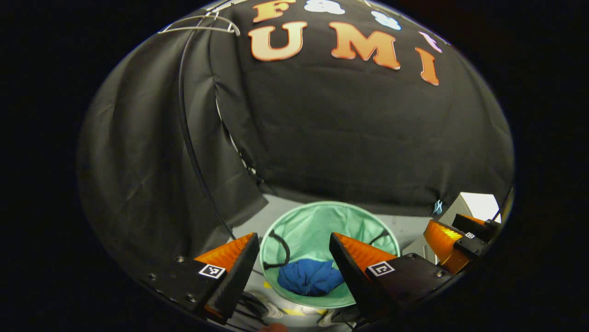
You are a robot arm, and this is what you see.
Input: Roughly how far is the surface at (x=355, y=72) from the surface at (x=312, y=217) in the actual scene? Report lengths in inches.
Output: 29.1 inches
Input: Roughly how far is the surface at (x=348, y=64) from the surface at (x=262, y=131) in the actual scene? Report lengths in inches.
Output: 26.0 inches
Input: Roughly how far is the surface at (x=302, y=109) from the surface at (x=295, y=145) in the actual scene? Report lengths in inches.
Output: 10.0 inches
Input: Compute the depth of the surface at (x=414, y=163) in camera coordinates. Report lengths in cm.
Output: 59.1 centimetres
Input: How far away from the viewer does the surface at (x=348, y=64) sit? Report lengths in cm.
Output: 48.2 centimetres
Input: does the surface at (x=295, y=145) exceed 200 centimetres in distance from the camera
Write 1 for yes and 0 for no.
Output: 0
